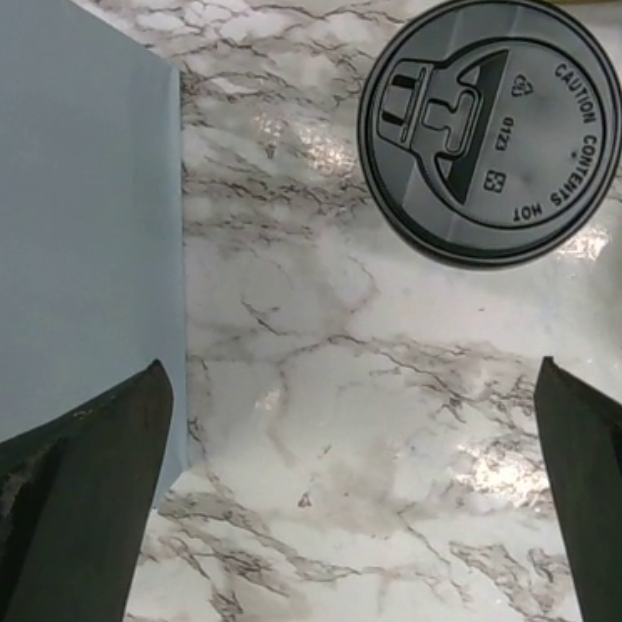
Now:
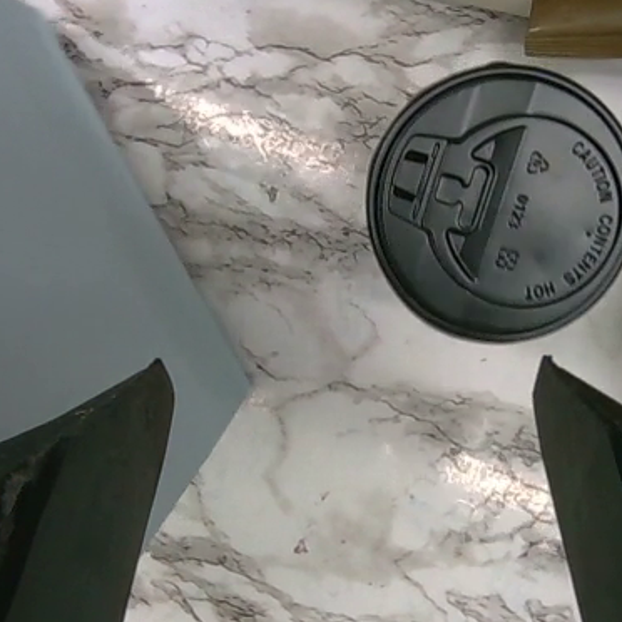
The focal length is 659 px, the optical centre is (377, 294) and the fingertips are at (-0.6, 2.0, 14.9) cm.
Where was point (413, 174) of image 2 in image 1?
[401, 98]
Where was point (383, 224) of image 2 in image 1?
[374, 152]
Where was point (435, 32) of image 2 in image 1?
out of view
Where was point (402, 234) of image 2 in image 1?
[391, 158]
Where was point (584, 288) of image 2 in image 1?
[570, 208]
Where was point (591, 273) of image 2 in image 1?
[577, 193]
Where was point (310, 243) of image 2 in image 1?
[308, 198]
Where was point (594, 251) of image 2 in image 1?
[580, 171]
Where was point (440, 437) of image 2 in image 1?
[440, 388]
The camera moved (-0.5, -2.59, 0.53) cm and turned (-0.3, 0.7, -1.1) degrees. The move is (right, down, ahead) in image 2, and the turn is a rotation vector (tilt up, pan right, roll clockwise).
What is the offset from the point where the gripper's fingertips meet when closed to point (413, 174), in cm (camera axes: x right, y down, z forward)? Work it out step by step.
Same point in image 1: (401, 98)
Lens distortion: small
Without the rotation = (401, 98) rotated by (0.3, -0.7, 1.1) degrees = (397, 95)
Shift in y = 95 - 174 = -79 px
Pixels from centre = 95 - 294 = -199 px
Depth = (focal length × move down - pixels from centre × move ahead) / shift = (659 × (-2.59) - (-199) × 0.53) / (-79) = (-1706.81 - (-105.47)) / (-79) = -1601.34 / (-79) = 20.3 cm
Right of the camera = (x - centre x) × depth / focal length = (413 - 377) × 20.3 / 659 = 1.1 cm
Down from the camera = (y - centre y) × depth / focal length = (174 - 294) × 20.3 / 659 = -3.7 cm
Offset = (right, down, depth) - fingertips = (1.1, -3.7, 20.3) - (-0.6, 2.0, 14.9) = (1.7, -5.7, 5.4) cm
Would the fingertips close on that exact spot? no
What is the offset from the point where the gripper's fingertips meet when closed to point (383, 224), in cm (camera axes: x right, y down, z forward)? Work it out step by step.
Same point in image 1: (374, 152)
Lens distortion: small
Without the rotation = (374, 152) rotated by (0.3, -0.7, 1.1) degrees = (369, 148)
Shift in y = 148 - 224 = -76 px
Pixels from centre = 148 - 294 = -146 px
Depth = (focal length × move down - pixels from centre × move ahead) / shift = (659 × (-2.59) - (-146) × 0.53) / (-76) = (-1706.81 - (-77.38)) / (-76) = -1629.43 / (-76) = 21.4 cm
Right of the camera = (x - centre x) × depth / focal length = (383 - 377) × 21.4 / 659 = 0.2 cm
Down from the camera = (y - centre y) × depth / focal length = (224 - 294) × 21.4 / 659 = -2.3 cm
Offset = (right, down, depth) - fingertips = (0.2, -2.3, 21.4) - (-0.6, 2.0, 14.9) = (0.8, -4.3, 6.5) cm
Would the fingertips close on that exact spot? no
